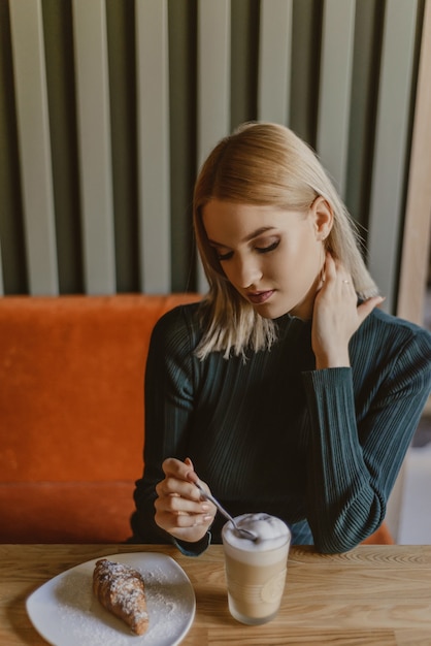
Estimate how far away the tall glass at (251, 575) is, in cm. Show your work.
Opposite edges: (256, 513), (256, 624)
True size ≈ 14.4 cm
Size in pixels = 624 − 513 = 111 px
Focal length ≈ 650 px
Depth = focal length × true size / size in pixels = 650 × 14.4 / 111 = 84.3 cm
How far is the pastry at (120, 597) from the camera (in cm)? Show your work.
Opposite edges: (93, 571), (148, 618)
True size ≈ 9.6 cm
Size in pixels = √((148 − 93)² + (618 − 571)²) = 72 px
Depth = focal length × true size / size in pixels = 650 × 9.6 / 72 = 86.7 cm
